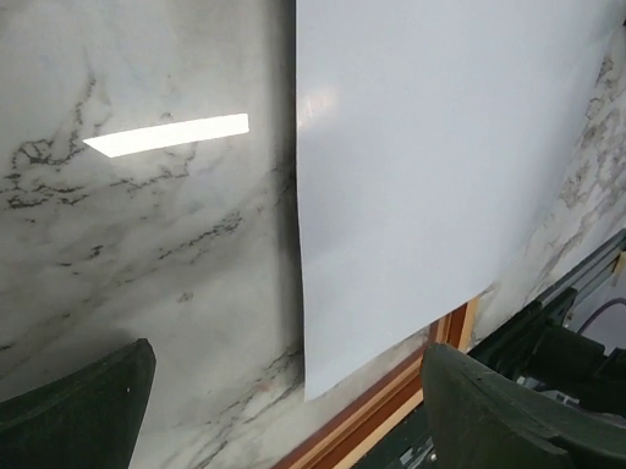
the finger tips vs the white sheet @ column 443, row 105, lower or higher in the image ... lower
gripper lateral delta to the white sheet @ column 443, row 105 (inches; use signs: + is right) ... 2.7
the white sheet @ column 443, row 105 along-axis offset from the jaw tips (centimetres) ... 12.4
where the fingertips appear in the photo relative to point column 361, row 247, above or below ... below
